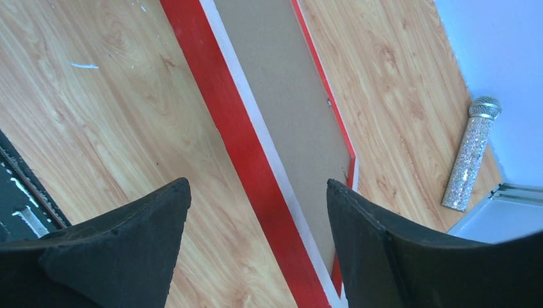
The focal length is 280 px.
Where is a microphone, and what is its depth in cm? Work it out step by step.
Position in the image: (485, 108)
Edge pixels: (449, 207), (489, 97)
Size in pixels = √((489 - 449)² + (207 - 97)²) = 117 px
Physical size ≈ 22.6 cm
Depth = focal length · physical size / size in pixels = 280 · 22.6 / 117 = 54.1 cm
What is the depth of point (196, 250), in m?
0.385
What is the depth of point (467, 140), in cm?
52.9
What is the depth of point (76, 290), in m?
0.064
